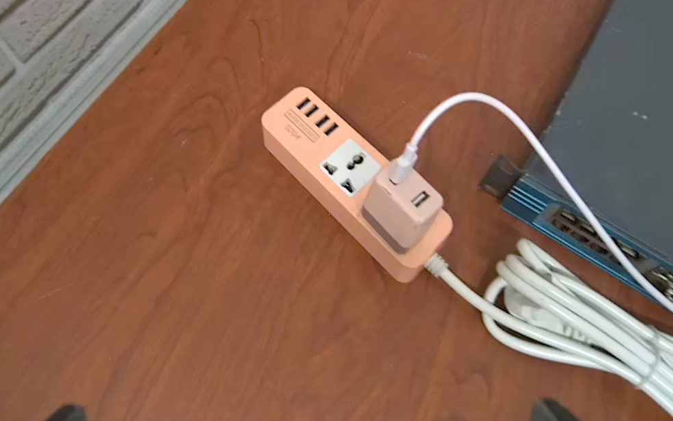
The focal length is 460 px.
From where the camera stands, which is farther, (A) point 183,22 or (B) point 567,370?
(A) point 183,22

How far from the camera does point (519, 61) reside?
1.372 ft

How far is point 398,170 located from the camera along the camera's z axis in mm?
271

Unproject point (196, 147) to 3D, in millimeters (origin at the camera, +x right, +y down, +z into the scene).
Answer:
(-117, -49, 370)

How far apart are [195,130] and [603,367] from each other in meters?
0.33

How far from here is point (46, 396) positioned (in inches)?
11.74

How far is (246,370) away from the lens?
0.31 m

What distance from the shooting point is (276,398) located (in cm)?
30.5

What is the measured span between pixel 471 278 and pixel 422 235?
0.07m

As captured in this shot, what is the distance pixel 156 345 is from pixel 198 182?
115 mm

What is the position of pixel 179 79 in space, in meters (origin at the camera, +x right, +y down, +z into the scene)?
(-0.142, -0.110, 0.394)

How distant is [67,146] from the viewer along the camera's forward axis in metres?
0.37

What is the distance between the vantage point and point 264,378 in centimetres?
30.9

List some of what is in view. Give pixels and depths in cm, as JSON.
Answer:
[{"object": "wooden desk", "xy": [165, 337], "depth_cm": 31.5}, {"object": "strip", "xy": [344, 171], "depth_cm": 33.2}]

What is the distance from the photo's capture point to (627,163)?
33.1 cm

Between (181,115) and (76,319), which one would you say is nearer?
(76,319)

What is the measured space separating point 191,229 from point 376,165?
0.14m

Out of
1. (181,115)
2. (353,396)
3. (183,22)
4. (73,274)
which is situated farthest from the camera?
(183,22)
